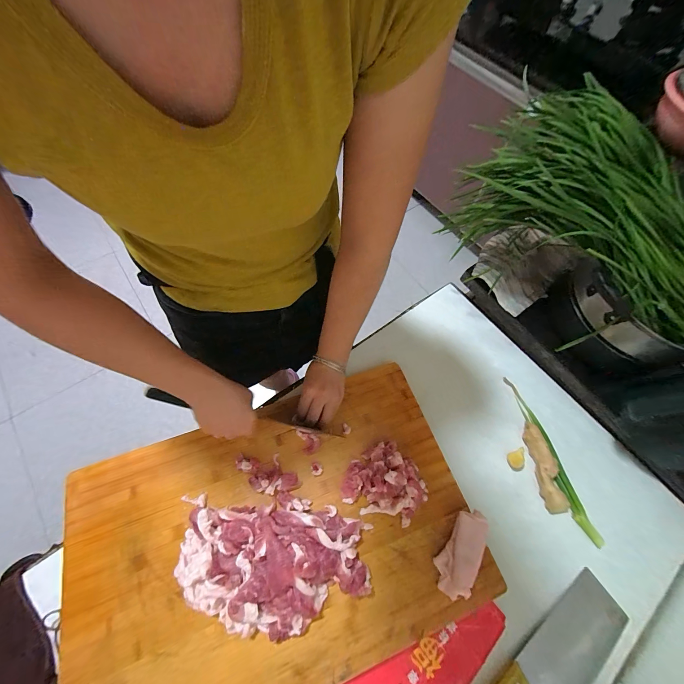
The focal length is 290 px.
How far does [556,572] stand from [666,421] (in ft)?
0.946

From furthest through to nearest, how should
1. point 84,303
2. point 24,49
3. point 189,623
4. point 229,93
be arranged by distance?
point 189,623 > point 84,303 > point 229,93 > point 24,49

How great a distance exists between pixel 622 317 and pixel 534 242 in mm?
284

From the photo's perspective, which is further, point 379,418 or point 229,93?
point 379,418

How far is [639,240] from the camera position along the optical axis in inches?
15.99

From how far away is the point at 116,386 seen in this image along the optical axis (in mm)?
1174

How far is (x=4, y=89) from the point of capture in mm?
152

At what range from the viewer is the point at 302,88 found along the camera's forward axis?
0.187 meters

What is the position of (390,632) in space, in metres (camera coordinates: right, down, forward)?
(0.064, 0.383, 0.386)

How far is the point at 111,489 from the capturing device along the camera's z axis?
0.447m

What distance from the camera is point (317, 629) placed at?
0.386 m

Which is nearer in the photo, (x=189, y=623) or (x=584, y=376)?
(x=189, y=623)

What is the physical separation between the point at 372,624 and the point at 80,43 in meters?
0.606

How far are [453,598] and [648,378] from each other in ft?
1.444

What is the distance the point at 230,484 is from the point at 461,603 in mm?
367

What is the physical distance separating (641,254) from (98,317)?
0.694 m

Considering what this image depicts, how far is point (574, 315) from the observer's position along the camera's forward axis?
528 millimetres

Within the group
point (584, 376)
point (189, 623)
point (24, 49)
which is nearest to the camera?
point (24, 49)

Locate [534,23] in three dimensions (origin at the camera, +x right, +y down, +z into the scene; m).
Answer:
(0.735, -1.213, 1.114)

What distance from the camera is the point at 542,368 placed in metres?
0.597

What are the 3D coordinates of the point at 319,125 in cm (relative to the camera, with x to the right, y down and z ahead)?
(-1.6, -15.3, 20.8)

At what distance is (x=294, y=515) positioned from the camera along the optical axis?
16.60 inches

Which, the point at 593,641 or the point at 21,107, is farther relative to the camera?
the point at 593,641
